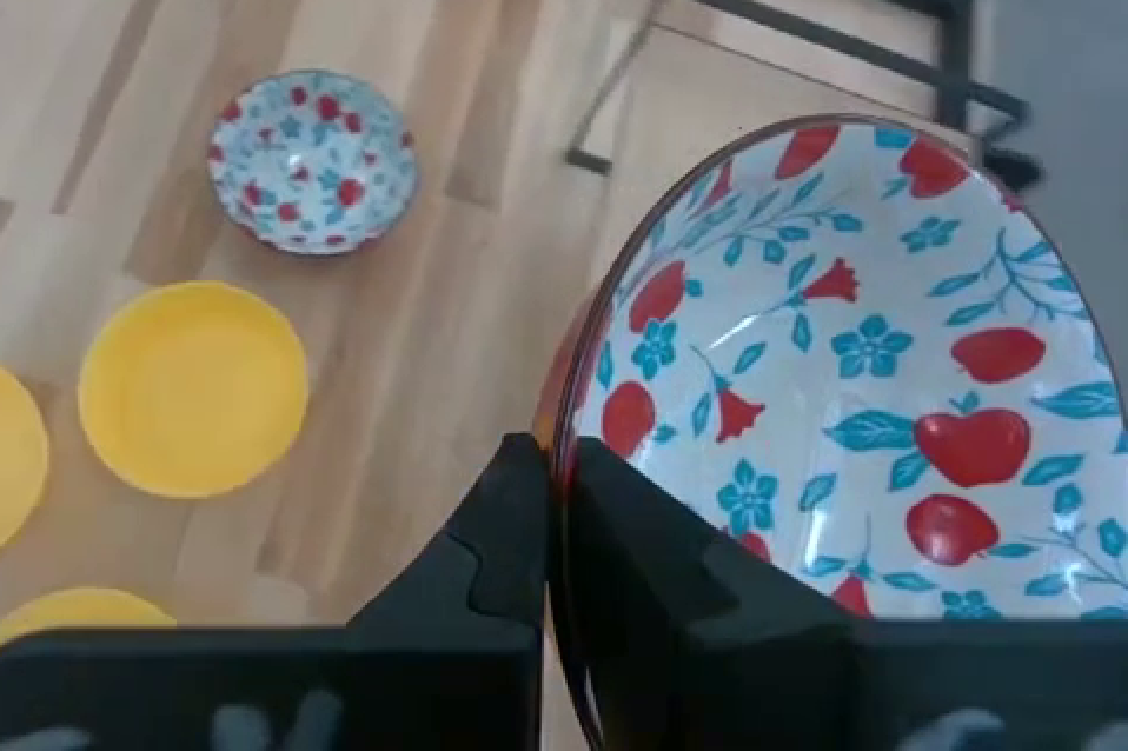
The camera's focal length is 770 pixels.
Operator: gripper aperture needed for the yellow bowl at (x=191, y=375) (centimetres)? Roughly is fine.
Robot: 12
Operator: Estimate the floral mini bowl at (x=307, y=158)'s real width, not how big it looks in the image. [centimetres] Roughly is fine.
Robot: 12
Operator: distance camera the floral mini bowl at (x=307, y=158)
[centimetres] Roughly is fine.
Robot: 50
